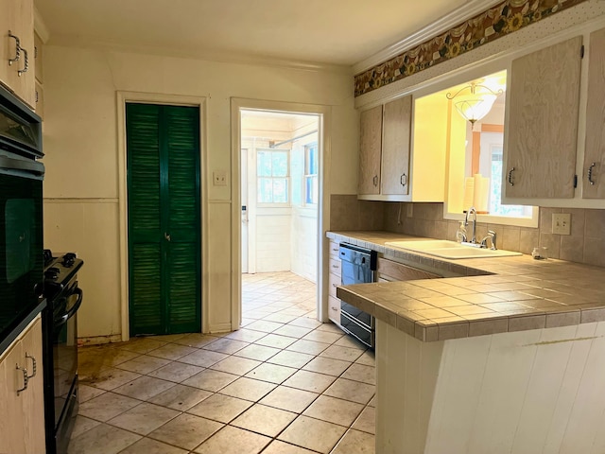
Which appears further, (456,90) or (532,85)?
(456,90)

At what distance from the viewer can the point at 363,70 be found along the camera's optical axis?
12.8ft

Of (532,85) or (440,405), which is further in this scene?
(532,85)

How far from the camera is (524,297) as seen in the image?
1536 mm

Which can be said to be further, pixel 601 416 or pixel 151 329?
pixel 151 329

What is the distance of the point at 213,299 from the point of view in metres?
3.79

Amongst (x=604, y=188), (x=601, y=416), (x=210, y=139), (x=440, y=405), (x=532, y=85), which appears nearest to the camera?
(x=440, y=405)

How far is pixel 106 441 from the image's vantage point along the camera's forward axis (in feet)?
7.04

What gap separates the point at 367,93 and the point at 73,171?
8.41 feet

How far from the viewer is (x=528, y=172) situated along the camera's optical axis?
2283 millimetres

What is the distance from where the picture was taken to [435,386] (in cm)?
133

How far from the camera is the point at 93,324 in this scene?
138 inches

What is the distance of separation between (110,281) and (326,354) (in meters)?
1.85

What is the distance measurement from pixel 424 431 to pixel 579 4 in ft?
6.63

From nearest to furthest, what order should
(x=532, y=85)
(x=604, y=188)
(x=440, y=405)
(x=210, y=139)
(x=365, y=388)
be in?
(x=440, y=405), (x=604, y=188), (x=532, y=85), (x=365, y=388), (x=210, y=139)

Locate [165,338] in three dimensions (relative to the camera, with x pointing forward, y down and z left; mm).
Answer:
(3658, 943, 1159)

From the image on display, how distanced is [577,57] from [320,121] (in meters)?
2.31

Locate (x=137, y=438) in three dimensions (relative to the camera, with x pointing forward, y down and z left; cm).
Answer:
(218, 107, 83)

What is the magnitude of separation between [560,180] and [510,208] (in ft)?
3.28

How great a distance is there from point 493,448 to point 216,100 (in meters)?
3.19

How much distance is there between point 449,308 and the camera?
53.5 inches

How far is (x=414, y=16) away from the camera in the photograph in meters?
2.88

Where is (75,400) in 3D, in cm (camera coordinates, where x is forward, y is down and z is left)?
(226, 91, 119)
